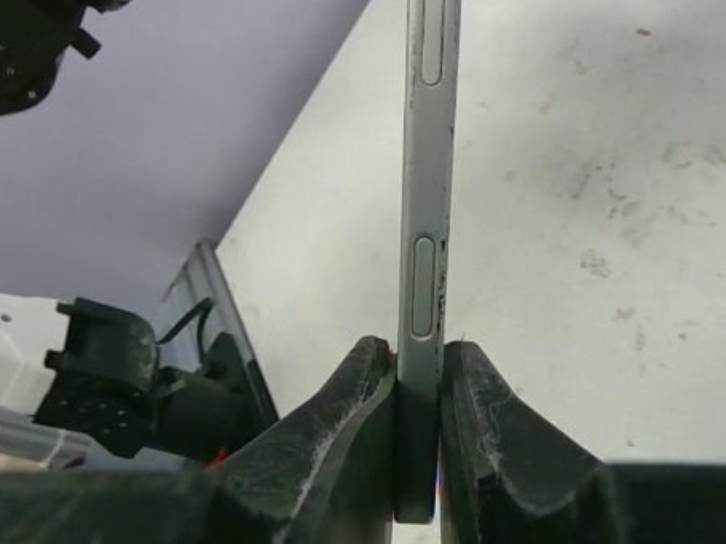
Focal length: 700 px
Input: How far is pixel x=425, y=272 from me, looking through this camera?
Output: 11.5 cm
Input: How much extra depth does pixel x=382, y=0 have over pixel x=257, y=484?
Output: 60.6 cm
Input: Depth reading at pixel x=543, y=123?
Output: 41.0 cm
